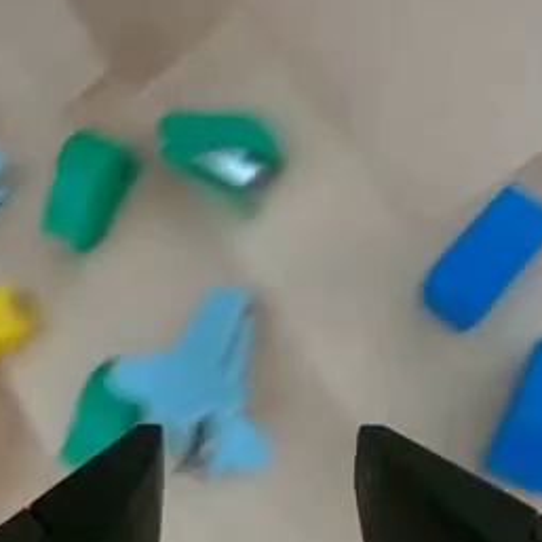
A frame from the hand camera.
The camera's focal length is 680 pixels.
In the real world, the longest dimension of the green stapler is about 3.7 cm.
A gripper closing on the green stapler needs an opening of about 2.5 cm.
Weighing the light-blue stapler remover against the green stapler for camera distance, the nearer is the light-blue stapler remover.
